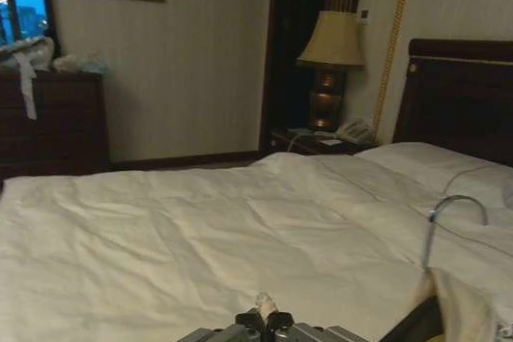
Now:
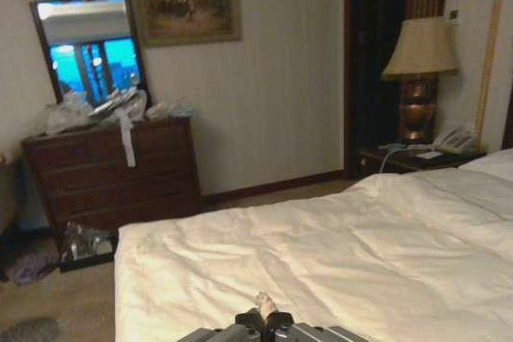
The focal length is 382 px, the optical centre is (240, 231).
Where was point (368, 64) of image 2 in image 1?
[288, 49]
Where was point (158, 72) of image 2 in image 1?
[70, 21]
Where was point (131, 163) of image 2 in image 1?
[31, 116]
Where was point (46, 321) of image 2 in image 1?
out of view
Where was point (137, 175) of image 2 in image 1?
[37, 130]
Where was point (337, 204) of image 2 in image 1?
[238, 176]
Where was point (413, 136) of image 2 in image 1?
[320, 124]
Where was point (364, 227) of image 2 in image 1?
[259, 199]
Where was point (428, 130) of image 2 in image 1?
[334, 120]
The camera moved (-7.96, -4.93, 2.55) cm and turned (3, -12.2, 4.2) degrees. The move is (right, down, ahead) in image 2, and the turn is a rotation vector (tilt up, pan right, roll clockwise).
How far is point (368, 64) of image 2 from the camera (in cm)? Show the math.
In image 1: (288, 49)
Lens distortion: small
With the camera's turn undone = (288, 49) rotated by (-3, 12.2, -4.2) degrees = (359, 59)
Shift in x = 359 − 368 = -9 px, too small to triangulate
Estimated depth ≈ 340.6 cm
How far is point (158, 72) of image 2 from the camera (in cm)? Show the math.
In image 1: (70, 21)
Lens distortion: small
With the camera's turn undone = (70, 21) rotated by (-3, 12.2, -4.2) degrees = (151, 69)
Shift in x = 151 − 158 = -7 px, too small to triangulate
Estimated depth ≈ 314.4 cm
